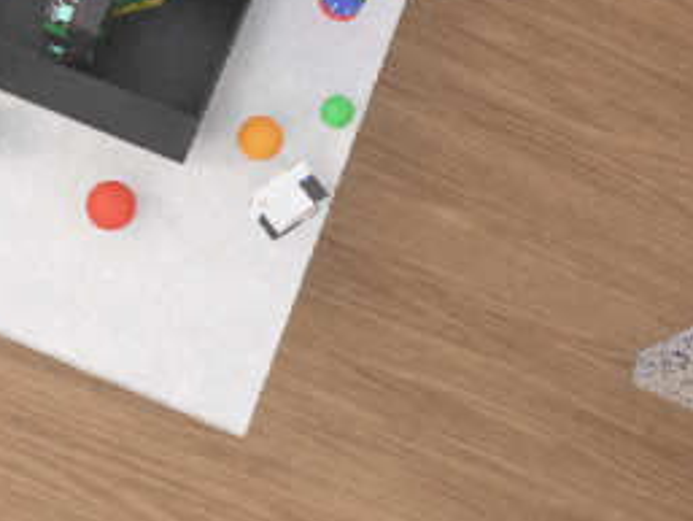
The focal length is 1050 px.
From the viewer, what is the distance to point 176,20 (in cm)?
142.0

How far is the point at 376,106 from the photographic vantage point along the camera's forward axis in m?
2.469

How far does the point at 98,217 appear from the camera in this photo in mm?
1251

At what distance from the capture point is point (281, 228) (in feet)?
4.274

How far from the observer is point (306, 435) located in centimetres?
215.6

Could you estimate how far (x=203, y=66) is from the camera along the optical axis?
1.409 m

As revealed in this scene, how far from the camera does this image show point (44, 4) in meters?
1.368
